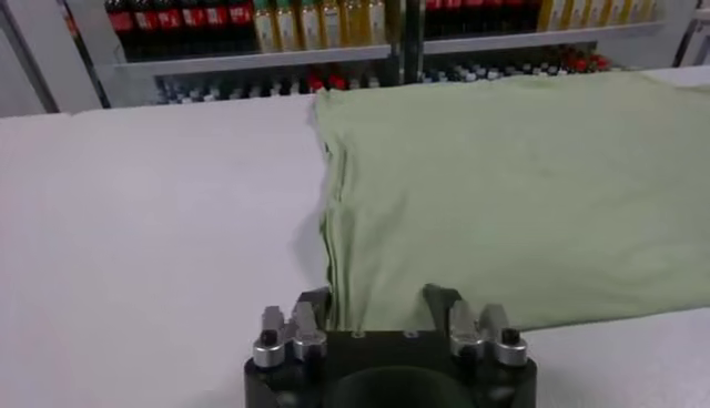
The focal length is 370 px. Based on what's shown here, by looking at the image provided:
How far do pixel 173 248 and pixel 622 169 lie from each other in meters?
0.43

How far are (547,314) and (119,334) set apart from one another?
0.27 meters

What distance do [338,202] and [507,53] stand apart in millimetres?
1488

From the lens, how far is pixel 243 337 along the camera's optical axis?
22.5 cm

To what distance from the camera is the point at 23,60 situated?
5.302ft

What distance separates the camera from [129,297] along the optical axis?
0.25 metres

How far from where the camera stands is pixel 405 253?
28.0cm

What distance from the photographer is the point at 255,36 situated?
1.18 m

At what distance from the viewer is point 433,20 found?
121.3 cm

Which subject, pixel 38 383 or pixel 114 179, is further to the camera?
pixel 114 179

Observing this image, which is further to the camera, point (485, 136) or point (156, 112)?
point (156, 112)

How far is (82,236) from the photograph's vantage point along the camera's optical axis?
31.1cm

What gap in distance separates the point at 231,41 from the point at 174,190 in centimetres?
99.4

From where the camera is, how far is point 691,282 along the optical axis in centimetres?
24.8

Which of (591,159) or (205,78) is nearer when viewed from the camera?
(591,159)

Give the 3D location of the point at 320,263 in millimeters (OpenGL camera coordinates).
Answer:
(-26, -40, -276)

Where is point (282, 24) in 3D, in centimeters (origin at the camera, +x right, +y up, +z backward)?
(-23.3, 59.0, -116.2)

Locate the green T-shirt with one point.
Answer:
(520, 189)
